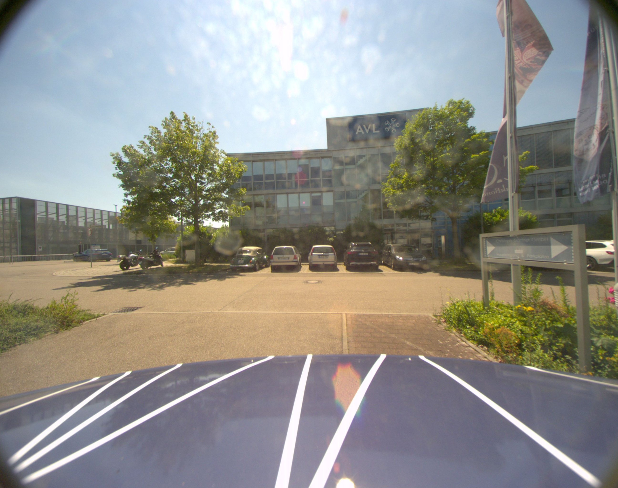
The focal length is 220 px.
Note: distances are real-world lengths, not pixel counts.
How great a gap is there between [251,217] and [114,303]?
16767 millimetres

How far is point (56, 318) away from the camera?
4399 mm

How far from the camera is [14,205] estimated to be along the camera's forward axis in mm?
30174

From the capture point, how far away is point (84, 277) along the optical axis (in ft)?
39.9

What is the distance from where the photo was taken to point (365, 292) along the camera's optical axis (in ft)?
25.5

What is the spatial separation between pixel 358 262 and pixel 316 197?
1384cm

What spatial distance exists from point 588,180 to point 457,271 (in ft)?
61.1

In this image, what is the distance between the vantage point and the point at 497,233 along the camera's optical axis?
1654cm

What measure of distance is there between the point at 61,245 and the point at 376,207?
159 ft

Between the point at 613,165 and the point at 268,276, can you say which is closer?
the point at 268,276

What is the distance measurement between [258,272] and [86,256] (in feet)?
81.3

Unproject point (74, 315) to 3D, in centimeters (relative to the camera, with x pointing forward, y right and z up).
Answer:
(468, -509, -149)

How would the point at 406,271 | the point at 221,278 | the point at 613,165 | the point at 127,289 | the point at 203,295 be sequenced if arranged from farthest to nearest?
the point at 613,165 → the point at 406,271 → the point at 221,278 → the point at 127,289 → the point at 203,295

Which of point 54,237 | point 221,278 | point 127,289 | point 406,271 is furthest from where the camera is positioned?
point 54,237

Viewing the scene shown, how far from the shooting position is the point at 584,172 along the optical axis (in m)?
19.2

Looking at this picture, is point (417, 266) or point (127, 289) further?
point (417, 266)

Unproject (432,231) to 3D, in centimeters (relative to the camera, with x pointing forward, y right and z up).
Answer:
(2140, 1206, 145)

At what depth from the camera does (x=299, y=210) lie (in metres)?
22.5

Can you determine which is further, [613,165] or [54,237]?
[54,237]

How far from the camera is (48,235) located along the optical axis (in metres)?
32.9

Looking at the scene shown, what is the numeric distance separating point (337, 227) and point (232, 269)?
13.7 m

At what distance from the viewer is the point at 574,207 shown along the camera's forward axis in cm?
1879

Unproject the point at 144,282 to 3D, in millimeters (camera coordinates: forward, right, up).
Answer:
(10189, -7800, -1713)
